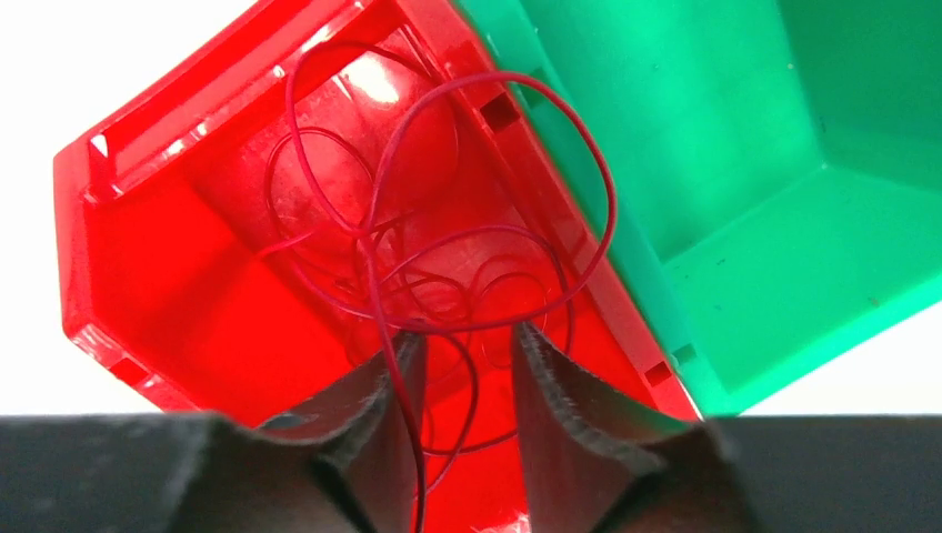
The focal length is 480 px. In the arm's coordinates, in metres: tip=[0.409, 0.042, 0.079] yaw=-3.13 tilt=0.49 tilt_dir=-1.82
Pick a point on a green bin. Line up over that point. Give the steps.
Green bin: pixel (757, 104)
Going straight down, the gripper lands at: (451, 261)
Offset right in the picture ~ 0.124 m
Offset up in the picture ~ 0.060 m
Picture right, in the arm's axes = (cos(yaw), sin(yaw)) = (cos(-3.13), sin(-3.13)) = (-1.000, -0.012)
Picture up, in the arm's axes = (-sin(yaw), cos(yaw)) = (0.012, -1.000)
Move = offset right * picture right + offset up * picture up = 0.124 * (-1.000, -0.012) + 0.060 * (0.012, -1.000) = (-0.123, -0.061) m
Goal = tip + move = (0.409, 0.042) + (-0.123, -0.061) = (0.286, -0.019) m
Distance to move = sqrt((-0.123)**2 + (-0.061)**2) = 0.137 m
Lined up before the move (within 0.02 m)? 0.137 >= 0.02, so no
